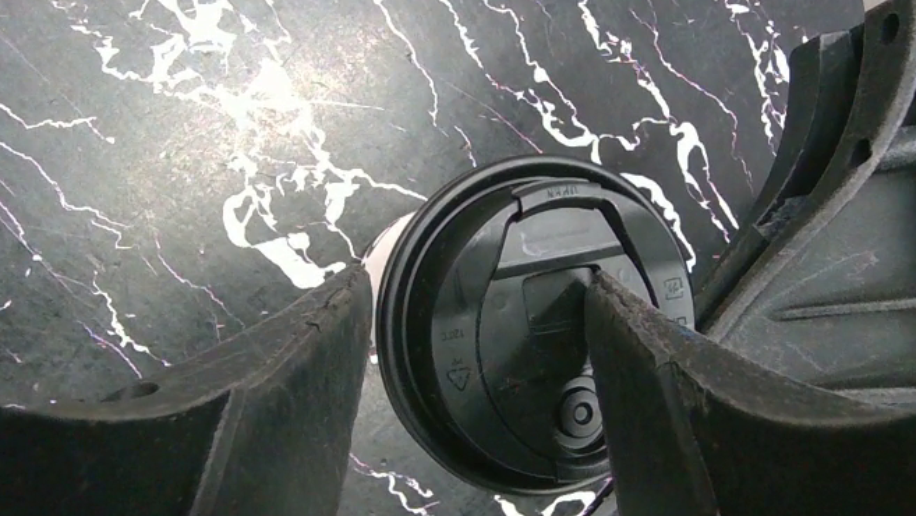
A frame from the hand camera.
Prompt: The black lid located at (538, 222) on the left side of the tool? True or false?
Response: False

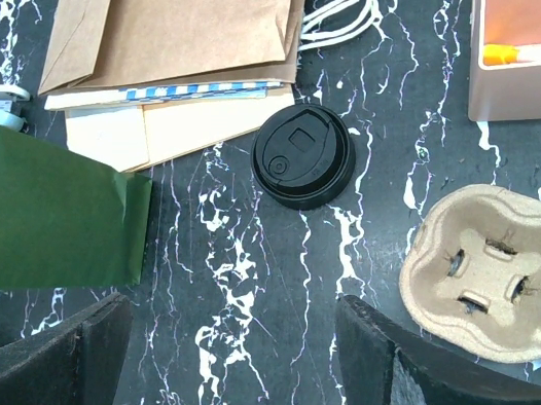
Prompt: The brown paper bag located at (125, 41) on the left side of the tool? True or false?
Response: True

